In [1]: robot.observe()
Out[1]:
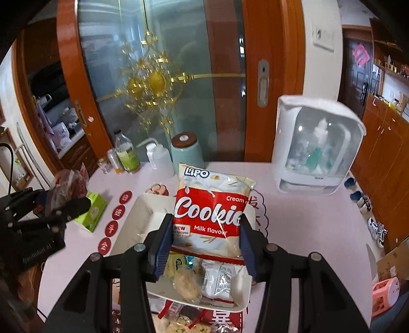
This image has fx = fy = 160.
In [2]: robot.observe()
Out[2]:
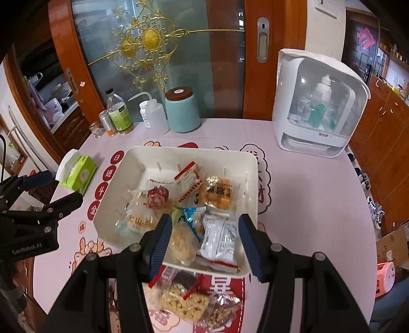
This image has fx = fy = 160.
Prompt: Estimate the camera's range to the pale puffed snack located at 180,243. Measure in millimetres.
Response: 229 millimetres.

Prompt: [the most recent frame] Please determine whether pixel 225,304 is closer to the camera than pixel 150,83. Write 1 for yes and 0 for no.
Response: 1

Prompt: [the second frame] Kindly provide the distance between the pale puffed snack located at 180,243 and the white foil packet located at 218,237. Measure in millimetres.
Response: 68 millimetres.

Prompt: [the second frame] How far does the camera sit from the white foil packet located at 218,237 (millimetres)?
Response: 255 millimetres.

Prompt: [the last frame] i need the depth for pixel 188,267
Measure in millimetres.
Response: 216 millimetres.

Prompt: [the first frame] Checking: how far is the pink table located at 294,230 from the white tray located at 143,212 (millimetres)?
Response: 438 millimetres.

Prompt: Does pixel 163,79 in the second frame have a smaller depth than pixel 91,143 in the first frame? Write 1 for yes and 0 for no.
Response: 1

